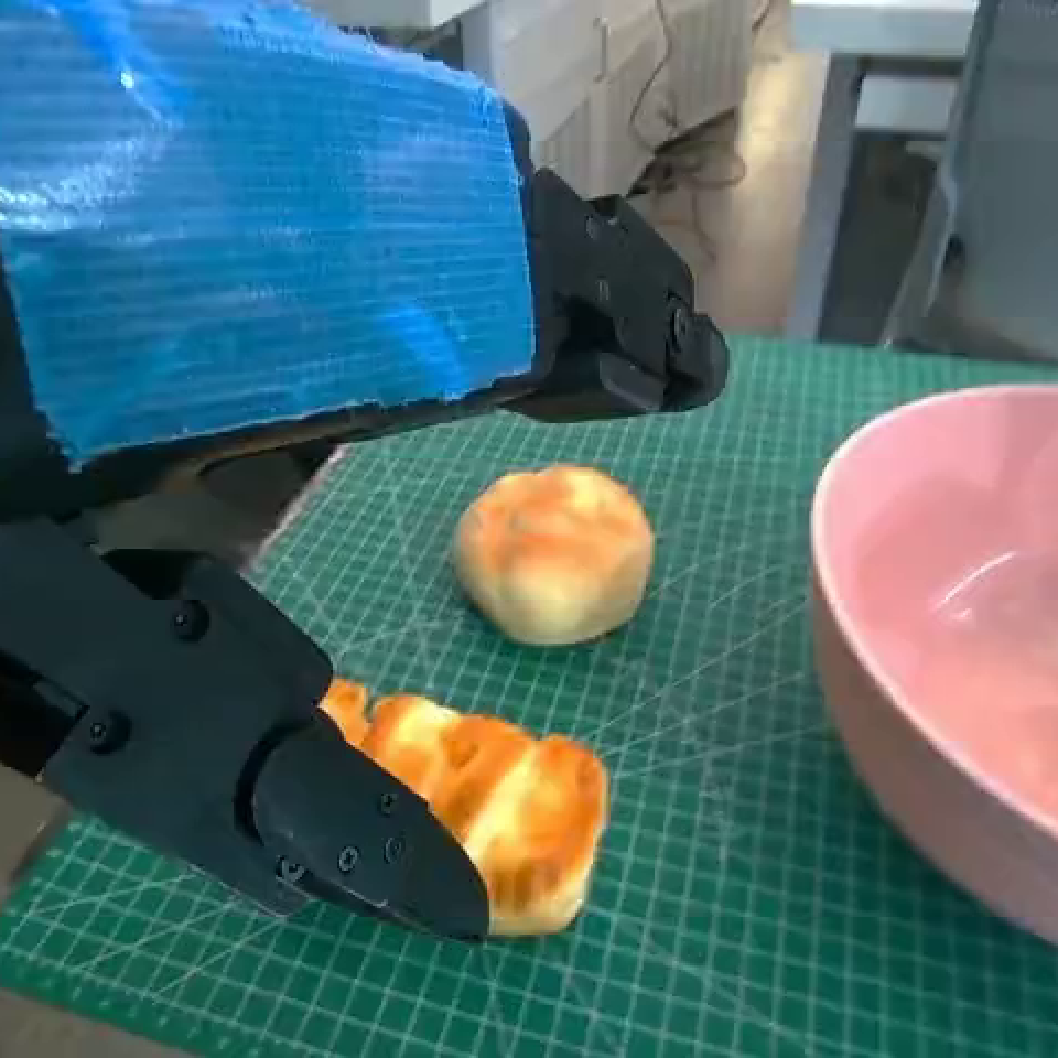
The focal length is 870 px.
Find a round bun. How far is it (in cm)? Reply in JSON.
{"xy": [554, 549], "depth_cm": 31.5}
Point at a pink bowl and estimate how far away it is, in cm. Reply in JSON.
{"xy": [1034, 662], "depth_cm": 31.6}
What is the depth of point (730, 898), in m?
0.259
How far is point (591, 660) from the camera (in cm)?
33.0
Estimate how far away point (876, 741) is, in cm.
21.5
